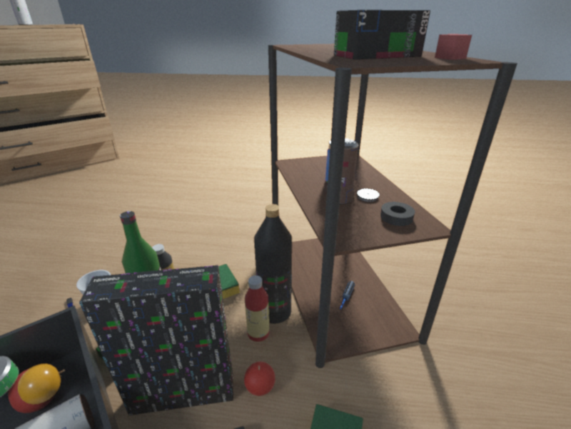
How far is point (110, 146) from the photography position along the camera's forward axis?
1758 mm

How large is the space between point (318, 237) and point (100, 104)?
153.6 cm

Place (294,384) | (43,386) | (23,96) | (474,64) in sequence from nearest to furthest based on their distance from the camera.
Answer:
(474,64) → (43,386) → (294,384) → (23,96)

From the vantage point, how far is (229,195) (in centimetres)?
144.1

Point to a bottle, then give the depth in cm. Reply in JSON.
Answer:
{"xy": [256, 310], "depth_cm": 73.6}

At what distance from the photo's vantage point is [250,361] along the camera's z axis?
0.744 meters

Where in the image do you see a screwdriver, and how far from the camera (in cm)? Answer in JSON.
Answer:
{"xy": [347, 292], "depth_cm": 89.4}

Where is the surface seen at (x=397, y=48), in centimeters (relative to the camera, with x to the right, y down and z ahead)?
(18.2, -26.7, 53.6)

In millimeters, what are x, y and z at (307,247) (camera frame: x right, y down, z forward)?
(72, 108, 1102)

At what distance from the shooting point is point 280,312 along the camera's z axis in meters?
0.819

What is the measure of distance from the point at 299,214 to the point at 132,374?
0.838m

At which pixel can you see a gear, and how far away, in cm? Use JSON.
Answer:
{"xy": [367, 195], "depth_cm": 75.4}

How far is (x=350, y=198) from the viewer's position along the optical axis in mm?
733

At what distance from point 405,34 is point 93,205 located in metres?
1.316

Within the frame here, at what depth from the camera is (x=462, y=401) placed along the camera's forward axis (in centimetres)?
66.5

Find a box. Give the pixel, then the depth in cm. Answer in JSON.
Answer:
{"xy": [380, 33], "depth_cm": 51.4}

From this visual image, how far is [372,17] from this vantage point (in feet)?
1.629

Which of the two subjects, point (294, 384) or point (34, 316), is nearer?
point (294, 384)

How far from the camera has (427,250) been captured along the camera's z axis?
3.599 feet

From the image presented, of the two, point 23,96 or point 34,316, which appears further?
point 23,96

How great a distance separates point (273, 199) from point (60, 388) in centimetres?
68.0
